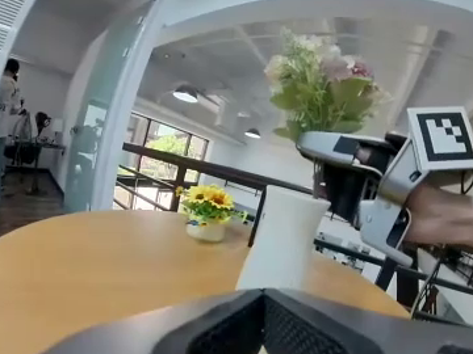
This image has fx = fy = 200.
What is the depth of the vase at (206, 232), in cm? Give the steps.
Physical size: about 11.0 cm
Edge pixels: (186, 231), (223, 233)
Apparent size = sqrt((223 - 186)^2 + (233 - 231)^2) = 37 px
Depth = focal length * physical size / apparent size = 200 * 11.0 / 37 = 59.5 cm
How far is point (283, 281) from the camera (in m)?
0.21
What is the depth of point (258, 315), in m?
0.10
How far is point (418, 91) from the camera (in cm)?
290.8
